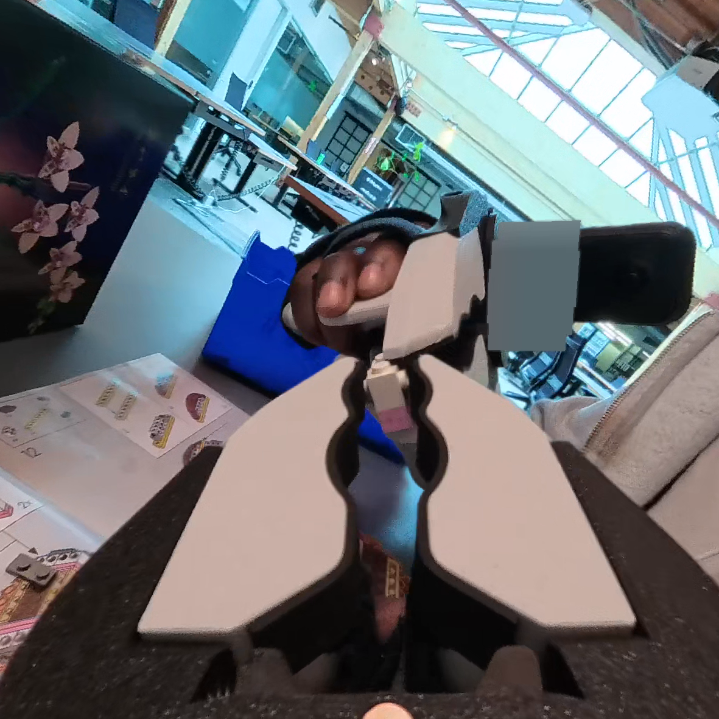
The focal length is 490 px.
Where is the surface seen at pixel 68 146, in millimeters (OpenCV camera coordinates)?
(-154, -112, 282)

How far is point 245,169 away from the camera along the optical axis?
496.7cm

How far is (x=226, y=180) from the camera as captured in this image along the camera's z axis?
506.4 cm

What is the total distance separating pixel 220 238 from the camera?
3694 mm

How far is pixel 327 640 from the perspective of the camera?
72 millimetres

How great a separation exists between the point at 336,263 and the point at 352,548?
0.140 metres

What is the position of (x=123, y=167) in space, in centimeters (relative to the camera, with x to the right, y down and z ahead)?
(-14.8, -11.9, 33.1)

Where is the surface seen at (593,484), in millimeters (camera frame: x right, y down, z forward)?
(41, 22, 81)

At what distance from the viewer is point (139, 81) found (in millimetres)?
300

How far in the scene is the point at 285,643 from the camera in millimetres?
66

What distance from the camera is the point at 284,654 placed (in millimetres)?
66

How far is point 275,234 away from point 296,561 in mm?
4939

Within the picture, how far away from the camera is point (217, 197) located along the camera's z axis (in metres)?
4.432

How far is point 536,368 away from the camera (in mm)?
4550
